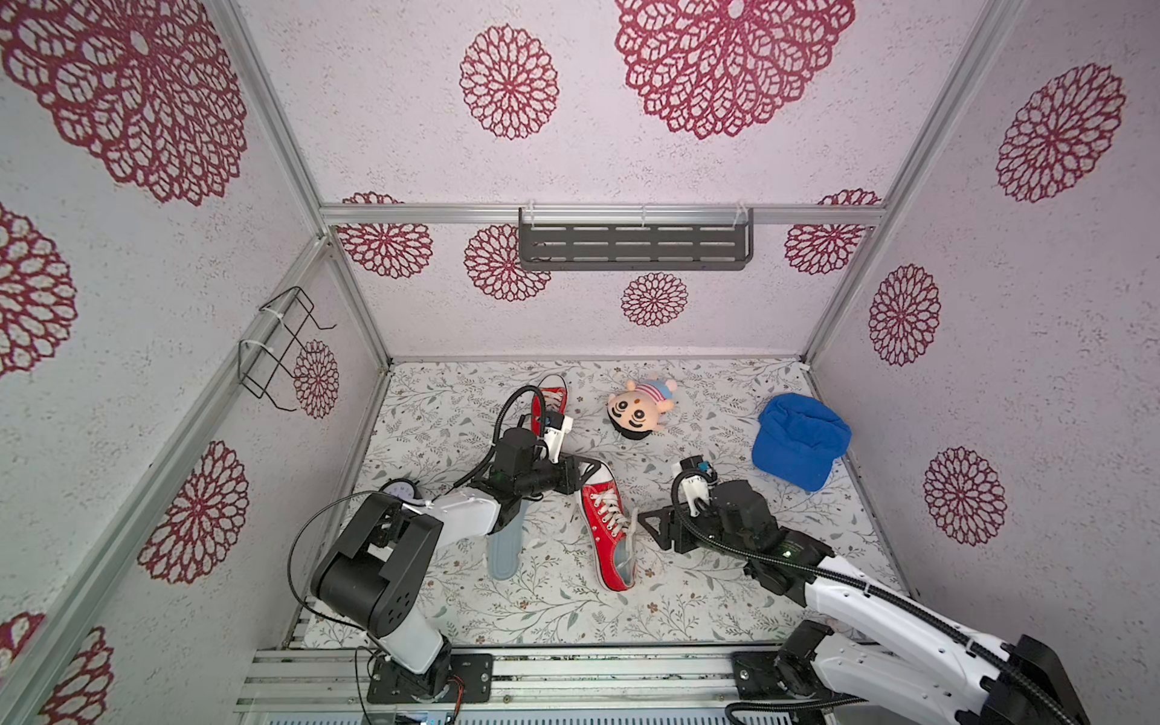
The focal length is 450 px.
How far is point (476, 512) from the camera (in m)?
0.623
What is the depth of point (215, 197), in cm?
69.7
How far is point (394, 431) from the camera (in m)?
1.090
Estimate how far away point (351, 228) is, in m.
0.984
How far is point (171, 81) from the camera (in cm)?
62.1
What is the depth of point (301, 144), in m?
0.855
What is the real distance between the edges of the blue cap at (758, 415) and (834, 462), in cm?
19.2
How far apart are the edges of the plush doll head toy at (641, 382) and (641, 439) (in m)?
0.148
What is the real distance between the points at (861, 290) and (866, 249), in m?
0.106
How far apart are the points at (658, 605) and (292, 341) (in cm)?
83.0
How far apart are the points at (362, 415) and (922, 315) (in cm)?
129.5
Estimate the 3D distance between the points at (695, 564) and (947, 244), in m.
0.754
